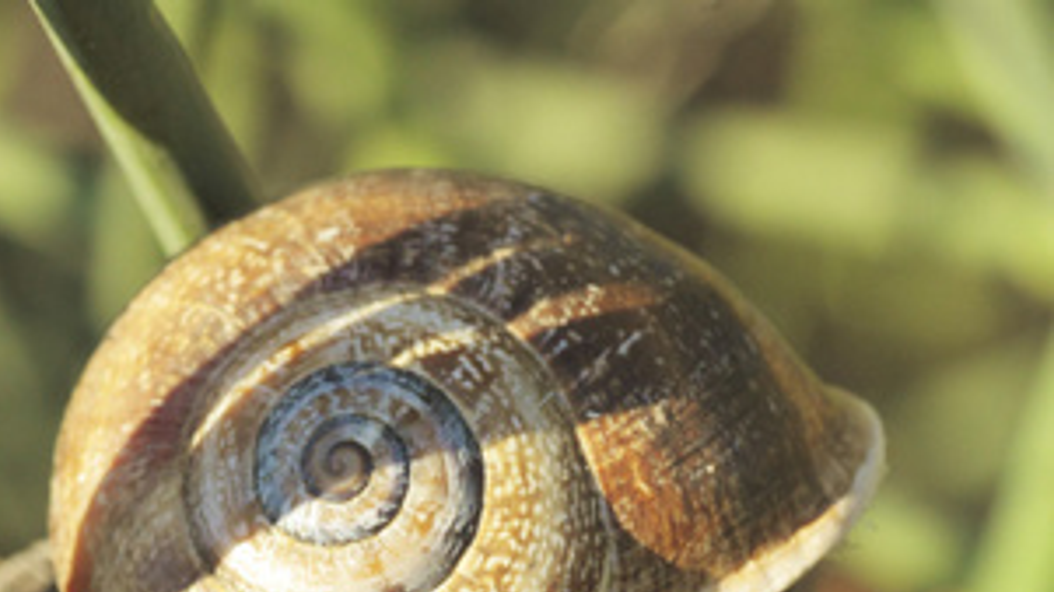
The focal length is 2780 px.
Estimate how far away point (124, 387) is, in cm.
10.1
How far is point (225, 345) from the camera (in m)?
0.100
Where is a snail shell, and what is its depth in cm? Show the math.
Pixel: (428, 474)
Edge pixels: (57, 558), (863, 404)
Apparent size = sqrt((863 - 57)**2 + (558 - 404)**2) = 821 px
Physical size ~ 2.9 cm
Depth = focal length * physical size / apparent size = 2780 * 2.9 / 821 = 9.8 cm
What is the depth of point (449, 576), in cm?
9.7
